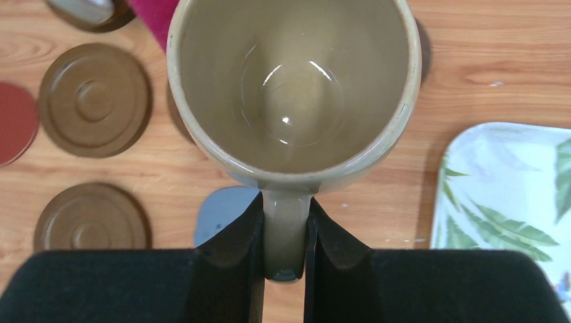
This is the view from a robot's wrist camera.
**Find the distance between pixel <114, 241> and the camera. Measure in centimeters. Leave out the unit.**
26.4

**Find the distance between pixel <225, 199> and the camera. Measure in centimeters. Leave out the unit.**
26.4

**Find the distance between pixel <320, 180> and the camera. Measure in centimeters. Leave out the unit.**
9.4

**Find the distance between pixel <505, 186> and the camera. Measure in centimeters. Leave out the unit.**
24.2

